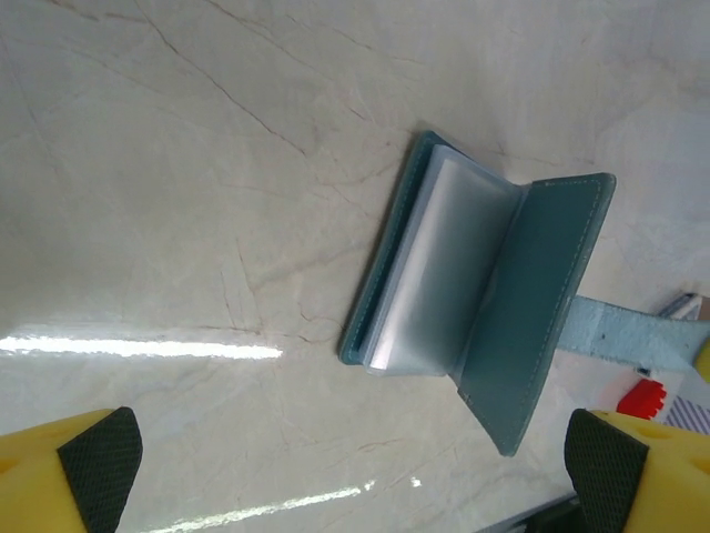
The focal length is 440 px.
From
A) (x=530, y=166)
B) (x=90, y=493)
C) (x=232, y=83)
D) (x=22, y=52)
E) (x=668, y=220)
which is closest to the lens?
(x=90, y=493)

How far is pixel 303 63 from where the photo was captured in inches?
5.62

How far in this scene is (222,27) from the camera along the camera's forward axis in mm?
125

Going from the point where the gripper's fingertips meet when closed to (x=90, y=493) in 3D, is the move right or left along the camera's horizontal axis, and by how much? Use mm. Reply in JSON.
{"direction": "left", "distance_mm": 47}

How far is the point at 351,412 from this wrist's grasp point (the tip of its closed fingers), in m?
0.12

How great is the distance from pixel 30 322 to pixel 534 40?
0.766ft

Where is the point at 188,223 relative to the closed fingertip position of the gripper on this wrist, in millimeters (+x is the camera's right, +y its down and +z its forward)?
(-51, -49, 43)

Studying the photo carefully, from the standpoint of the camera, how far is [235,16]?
0.414ft

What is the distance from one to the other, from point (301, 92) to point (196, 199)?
1.96 inches

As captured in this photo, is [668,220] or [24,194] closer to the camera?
[24,194]

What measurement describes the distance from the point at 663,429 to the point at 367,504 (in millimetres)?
195

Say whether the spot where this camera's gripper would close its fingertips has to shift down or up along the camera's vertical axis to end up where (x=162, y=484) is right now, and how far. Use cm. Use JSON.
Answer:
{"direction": "down", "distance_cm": 4.4}

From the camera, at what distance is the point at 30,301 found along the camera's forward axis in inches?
4.59

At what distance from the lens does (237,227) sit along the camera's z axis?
14.6 centimetres

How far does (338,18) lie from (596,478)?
0.486 ft

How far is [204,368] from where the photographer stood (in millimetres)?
154

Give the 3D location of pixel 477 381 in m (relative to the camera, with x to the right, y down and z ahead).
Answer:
(0.060, 0.052, 0.201)

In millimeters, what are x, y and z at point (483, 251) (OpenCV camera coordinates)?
(63, -8, 205)

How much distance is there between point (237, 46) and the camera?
12.9cm

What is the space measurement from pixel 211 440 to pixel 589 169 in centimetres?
26.7

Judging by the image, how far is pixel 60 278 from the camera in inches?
4.69

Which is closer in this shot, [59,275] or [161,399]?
[59,275]

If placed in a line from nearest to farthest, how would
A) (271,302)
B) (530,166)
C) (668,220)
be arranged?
1. (271,302)
2. (530,166)
3. (668,220)

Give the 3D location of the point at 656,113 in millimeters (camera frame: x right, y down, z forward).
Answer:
(221, -110, 309)

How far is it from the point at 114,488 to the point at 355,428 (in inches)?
5.61

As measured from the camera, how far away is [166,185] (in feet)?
0.42

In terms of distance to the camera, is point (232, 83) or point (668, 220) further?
point (668, 220)
